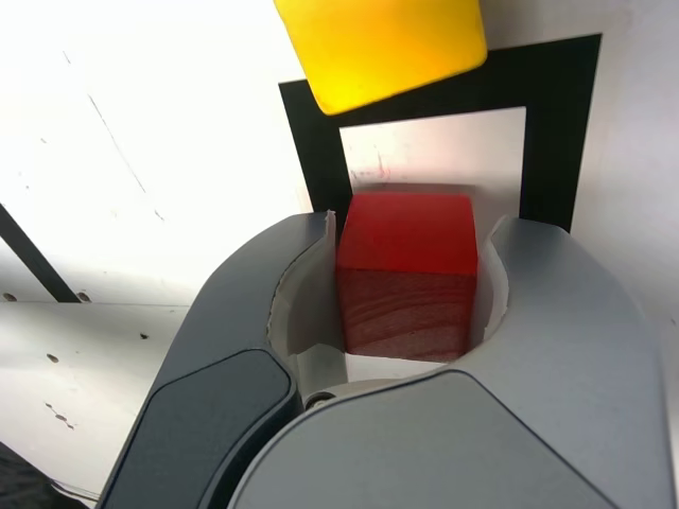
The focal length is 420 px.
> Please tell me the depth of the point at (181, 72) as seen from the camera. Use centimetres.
14.7 cm
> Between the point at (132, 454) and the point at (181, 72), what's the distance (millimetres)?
130 mm
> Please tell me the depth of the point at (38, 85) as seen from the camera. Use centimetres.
16.3 cm
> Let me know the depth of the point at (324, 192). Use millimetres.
166 mm
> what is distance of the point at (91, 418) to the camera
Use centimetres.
37.7 cm
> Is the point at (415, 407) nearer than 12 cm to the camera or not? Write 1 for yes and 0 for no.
1
